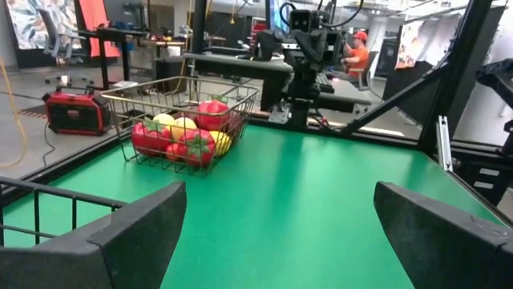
Does the tomato near 196,140 measure wider than 0.03 metres across? Reply YES or NO.
YES

Distance of the lemon near 221,139 from the lens? Use m.
0.522 metres

Need depth of the tomato near 196,140 from the camera. Use m.
0.459 metres

